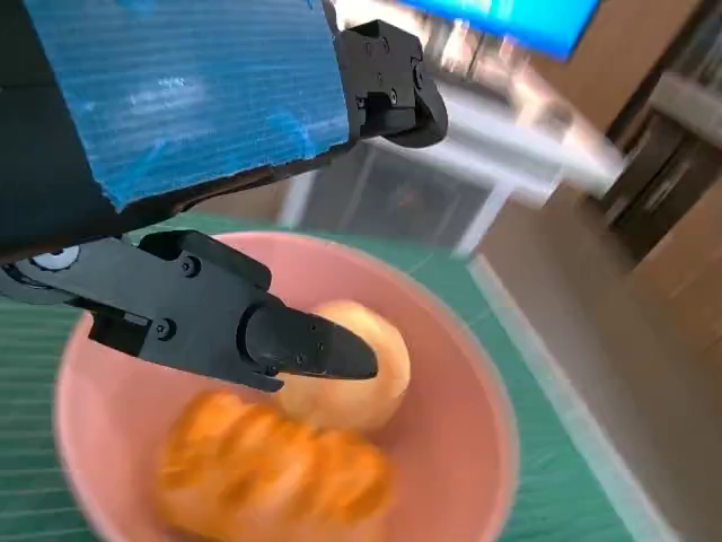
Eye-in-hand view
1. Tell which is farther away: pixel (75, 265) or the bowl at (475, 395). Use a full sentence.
Of pixel (75, 265) and the bowl at (475, 395), the more distant from the viewpoint is the bowl at (475, 395).
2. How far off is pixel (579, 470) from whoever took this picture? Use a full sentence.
The depth of pixel (579, 470) is 13.7 inches.
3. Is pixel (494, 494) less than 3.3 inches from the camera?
no
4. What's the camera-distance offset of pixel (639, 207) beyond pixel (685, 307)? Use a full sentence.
The camera's distance to pixel (639, 207) is greater than its distance to pixel (685, 307) by 15.8 inches.
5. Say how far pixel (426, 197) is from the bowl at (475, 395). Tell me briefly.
Straight-line distance, pixel (426, 197) to the bowl at (475, 395): 37.6 inches.
